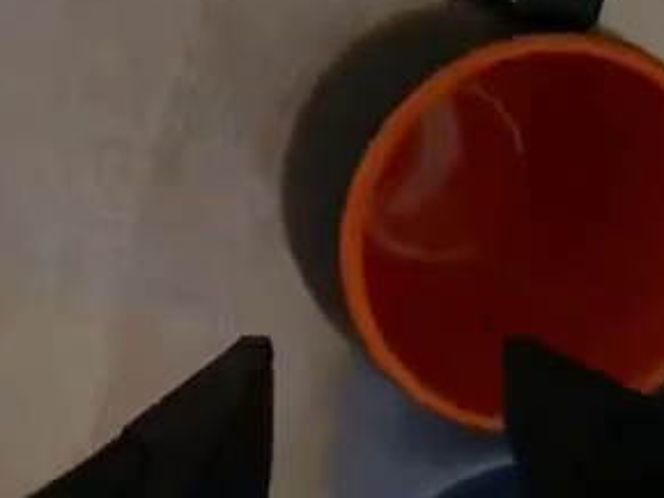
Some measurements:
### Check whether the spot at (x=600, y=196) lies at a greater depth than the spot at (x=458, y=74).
Yes.

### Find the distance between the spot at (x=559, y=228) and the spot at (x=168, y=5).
Around 142 millimetres.

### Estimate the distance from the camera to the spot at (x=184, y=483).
Around 63 millimetres.

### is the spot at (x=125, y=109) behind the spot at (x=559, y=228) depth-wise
Yes.

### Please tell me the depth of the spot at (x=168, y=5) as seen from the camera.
Around 241 millimetres.

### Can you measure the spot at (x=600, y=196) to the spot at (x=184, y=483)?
Around 164 millimetres.

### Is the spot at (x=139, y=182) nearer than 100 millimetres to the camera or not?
No.

